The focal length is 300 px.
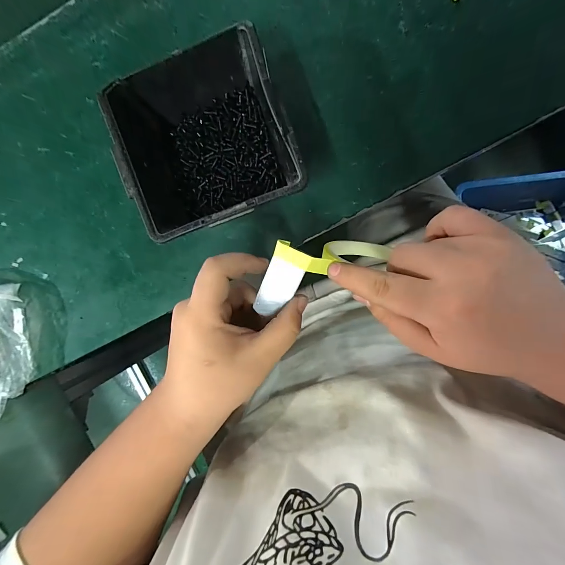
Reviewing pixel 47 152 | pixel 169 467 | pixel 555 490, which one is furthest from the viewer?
pixel 47 152

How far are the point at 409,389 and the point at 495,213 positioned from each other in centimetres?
94.9

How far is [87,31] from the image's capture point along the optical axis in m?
0.265

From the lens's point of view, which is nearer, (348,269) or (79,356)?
(348,269)

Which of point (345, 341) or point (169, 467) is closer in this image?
point (169, 467)

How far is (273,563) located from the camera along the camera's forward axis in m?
0.161

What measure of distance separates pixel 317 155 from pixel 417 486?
0.249 meters

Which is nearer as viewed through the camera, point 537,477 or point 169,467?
point 537,477

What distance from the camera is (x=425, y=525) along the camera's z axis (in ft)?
0.512

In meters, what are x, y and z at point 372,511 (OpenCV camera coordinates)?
(0.053, 0.135, 0.175)

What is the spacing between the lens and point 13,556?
0.216m

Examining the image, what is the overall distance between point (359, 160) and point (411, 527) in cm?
25.6

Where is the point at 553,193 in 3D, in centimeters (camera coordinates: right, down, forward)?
(79.8, -26.3, 87.5)

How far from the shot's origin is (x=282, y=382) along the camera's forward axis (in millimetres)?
290

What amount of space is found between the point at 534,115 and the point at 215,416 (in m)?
0.349

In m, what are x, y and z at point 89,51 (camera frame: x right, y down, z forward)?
(-0.172, -0.207, 0.266)

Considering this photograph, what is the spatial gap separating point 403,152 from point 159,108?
208 millimetres

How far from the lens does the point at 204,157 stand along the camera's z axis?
10.05 inches

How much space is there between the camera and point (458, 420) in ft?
0.644

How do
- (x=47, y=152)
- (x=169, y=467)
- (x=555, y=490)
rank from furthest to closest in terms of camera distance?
(x=47, y=152), (x=169, y=467), (x=555, y=490)

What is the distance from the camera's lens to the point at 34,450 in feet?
0.964

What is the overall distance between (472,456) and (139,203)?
265 mm

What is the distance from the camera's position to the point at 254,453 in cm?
24.8
